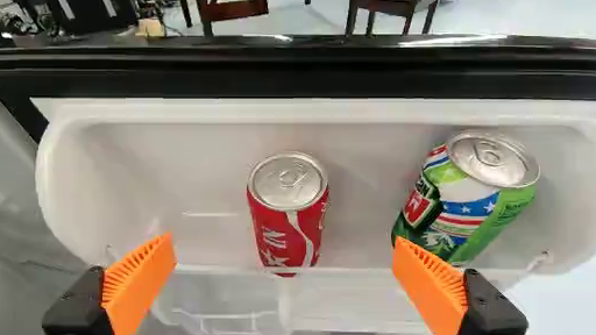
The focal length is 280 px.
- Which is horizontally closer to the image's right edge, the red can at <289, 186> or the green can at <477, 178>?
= the green can
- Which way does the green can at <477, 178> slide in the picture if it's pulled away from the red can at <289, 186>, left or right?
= right
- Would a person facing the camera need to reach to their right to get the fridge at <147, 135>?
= yes
